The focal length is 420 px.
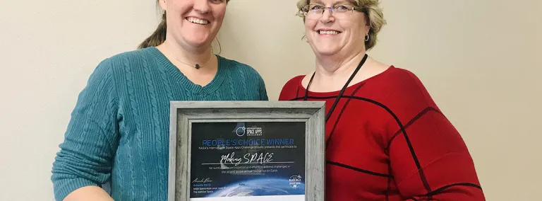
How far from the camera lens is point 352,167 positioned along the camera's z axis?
1123 mm

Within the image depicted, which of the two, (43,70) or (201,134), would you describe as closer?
(201,134)

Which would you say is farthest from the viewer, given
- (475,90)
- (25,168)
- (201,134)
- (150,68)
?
(475,90)

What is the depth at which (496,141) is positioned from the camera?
197 cm

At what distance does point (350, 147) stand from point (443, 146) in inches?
9.2

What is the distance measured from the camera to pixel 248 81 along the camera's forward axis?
132 centimetres

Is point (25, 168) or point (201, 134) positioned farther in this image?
point (25, 168)

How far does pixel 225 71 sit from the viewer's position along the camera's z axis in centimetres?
129

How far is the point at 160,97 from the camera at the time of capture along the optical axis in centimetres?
112

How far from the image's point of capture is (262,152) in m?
1.00

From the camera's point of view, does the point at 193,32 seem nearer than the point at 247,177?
No

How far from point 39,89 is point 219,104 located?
75 centimetres

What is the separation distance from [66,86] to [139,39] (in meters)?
0.28

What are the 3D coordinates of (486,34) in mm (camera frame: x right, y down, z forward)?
(987, -302, 1918)

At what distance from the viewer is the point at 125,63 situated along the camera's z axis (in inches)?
44.1

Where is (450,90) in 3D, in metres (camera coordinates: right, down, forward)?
(0.82, -0.05, 1.91)

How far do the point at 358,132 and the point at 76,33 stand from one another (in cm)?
96

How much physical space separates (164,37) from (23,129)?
0.53 metres

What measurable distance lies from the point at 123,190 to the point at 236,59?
71 centimetres

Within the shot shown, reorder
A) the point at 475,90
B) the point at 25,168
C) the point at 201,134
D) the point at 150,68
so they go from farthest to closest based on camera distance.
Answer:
1. the point at 475,90
2. the point at 25,168
3. the point at 150,68
4. the point at 201,134

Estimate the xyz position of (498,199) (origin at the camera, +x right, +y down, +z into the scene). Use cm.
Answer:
(108, 47, 198)

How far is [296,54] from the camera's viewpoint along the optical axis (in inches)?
67.3

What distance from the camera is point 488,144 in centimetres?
197
